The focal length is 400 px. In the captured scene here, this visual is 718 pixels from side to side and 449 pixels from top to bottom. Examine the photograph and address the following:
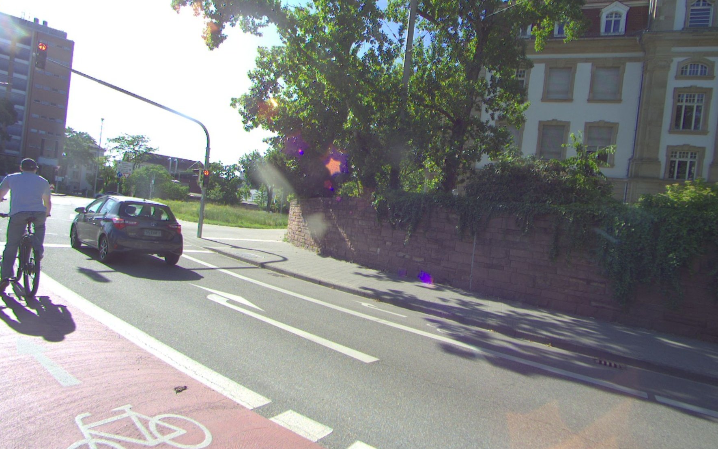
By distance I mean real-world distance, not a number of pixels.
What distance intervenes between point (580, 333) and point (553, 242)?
2.61m

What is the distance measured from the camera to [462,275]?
448 inches

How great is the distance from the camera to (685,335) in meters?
8.22

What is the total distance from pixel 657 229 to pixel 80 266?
40.1 ft

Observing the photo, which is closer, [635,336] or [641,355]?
[641,355]

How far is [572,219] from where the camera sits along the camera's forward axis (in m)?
9.47

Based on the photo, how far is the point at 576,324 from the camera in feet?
27.5

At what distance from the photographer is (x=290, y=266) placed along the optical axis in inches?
492

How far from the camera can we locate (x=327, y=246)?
55.3ft

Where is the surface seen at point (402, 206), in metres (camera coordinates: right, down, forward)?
(1.44, -0.58, 13.12)

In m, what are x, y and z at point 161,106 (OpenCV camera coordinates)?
(-8.32, -4.76, 16.97)

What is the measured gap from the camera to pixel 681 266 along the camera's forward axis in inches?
323

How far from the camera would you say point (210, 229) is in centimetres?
2445

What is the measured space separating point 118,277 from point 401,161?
361 inches

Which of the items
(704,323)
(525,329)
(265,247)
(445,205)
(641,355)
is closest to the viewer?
(641,355)

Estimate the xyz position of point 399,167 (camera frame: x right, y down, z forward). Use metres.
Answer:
(1.56, -2.12, 15.43)

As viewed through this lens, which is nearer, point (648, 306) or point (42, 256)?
point (42, 256)

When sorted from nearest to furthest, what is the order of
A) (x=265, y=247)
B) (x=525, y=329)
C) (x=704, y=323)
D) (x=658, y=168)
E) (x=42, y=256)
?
(x=42, y=256) < (x=525, y=329) < (x=704, y=323) < (x=265, y=247) < (x=658, y=168)

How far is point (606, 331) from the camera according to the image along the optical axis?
799 cm

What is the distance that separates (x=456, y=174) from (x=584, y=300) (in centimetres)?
1090

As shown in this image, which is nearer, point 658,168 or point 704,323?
point 704,323

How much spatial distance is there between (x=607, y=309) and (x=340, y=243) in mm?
9508

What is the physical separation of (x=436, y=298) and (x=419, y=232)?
3.22m
